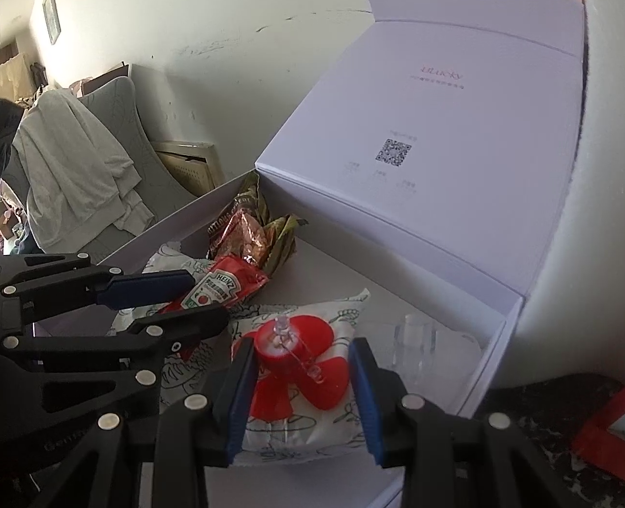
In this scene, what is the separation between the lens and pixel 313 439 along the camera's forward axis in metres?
0.100

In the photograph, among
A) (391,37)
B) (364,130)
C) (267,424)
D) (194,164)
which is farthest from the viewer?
(194,164)

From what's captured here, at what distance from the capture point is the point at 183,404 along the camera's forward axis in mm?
68

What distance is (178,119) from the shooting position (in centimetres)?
73.6

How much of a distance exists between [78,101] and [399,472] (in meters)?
0.942

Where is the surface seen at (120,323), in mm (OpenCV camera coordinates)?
(-122, 43, 157)

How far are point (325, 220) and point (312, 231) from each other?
2.2cm

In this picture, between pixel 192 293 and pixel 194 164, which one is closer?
pixel 192 293

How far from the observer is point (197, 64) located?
55.9 centimetres

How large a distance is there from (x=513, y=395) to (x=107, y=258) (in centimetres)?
28.5

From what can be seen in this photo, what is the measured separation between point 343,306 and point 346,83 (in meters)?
0.193

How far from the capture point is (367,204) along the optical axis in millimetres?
179

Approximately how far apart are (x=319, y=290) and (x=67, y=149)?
0.731m

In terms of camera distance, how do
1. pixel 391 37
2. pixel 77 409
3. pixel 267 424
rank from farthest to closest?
pixel 391 37 > pixel 267 424 > pixel 77 409

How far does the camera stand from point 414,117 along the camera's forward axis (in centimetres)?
18.3

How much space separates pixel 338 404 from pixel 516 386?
4.84 inches

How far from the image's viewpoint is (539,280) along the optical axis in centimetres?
9.7

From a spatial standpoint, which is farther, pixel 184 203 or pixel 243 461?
pixel 184 203

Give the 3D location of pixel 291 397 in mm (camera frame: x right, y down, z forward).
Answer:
(-8, 57, 109)

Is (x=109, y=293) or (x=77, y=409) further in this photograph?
(x=109, y=293)

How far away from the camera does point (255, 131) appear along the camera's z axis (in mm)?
601

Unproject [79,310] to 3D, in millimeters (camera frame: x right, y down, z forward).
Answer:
(-171, 40, 167)

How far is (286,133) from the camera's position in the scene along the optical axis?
23.7 centimetres
